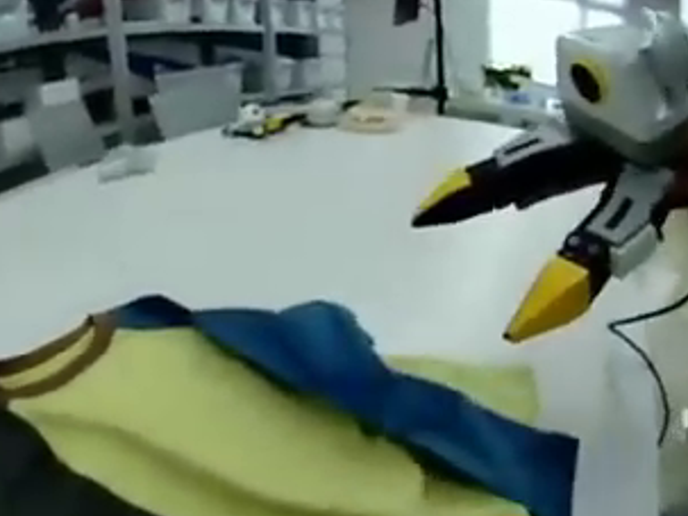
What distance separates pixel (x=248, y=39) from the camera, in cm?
376 cm
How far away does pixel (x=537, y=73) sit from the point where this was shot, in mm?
4916 mm
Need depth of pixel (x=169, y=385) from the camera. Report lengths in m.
0.32 m
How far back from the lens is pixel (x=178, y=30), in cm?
272 cm
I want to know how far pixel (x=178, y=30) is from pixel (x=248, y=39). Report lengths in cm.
113 cm
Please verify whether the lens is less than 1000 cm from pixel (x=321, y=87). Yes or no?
yes
